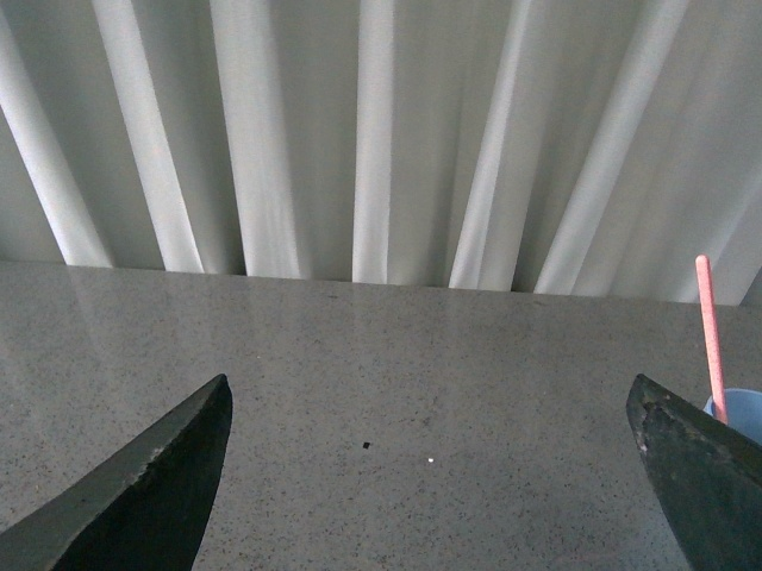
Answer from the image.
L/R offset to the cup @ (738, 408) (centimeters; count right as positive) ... +26
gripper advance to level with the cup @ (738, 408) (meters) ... 0.19
